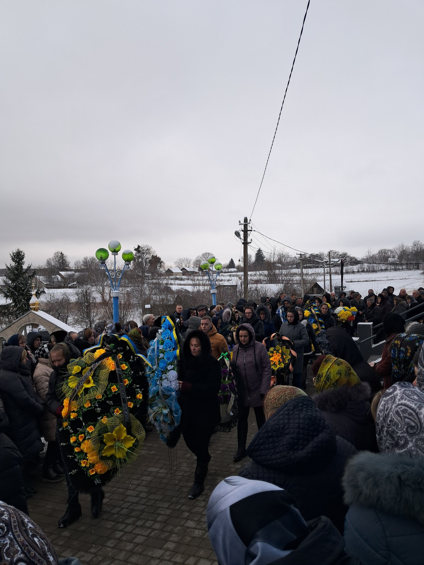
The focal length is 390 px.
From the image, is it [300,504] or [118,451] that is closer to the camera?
[300,504]

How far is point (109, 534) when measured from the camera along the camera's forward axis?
3674 millimetres

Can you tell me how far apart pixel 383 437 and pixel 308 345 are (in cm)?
619

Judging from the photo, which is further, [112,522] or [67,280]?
[67,280]

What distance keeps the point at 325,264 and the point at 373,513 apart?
50.7m

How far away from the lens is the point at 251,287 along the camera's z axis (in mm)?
46438

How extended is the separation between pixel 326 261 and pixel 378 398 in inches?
1521

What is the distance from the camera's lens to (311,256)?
3781cm

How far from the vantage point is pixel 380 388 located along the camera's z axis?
414 centimetres

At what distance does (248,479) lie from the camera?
171cm

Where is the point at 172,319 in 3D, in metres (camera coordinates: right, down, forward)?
(-0.73, 0.69, 7.11)

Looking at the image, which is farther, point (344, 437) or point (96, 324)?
point (96, 324)

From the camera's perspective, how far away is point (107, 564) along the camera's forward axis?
3.25 m

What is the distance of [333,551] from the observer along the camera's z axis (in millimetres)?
1198

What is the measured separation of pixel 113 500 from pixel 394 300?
38.0ft

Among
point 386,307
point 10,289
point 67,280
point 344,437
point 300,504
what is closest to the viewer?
point 300,504

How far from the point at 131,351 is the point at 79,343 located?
11.2 ft

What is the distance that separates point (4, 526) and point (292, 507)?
98cm

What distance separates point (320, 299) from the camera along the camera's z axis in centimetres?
1148

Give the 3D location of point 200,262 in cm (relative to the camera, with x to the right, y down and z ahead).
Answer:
(-144, -248, 4719)

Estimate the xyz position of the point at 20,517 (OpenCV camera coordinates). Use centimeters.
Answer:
(-69, 85, 139)

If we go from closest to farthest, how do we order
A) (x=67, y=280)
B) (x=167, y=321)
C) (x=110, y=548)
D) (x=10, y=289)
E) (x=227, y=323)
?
1. (x=110, y=548)
2. (x=167, y=321)
3. (x=227, y=323)
4. (x=10, y=289)
5. (x=67, y=280)

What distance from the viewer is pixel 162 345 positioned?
4473mm
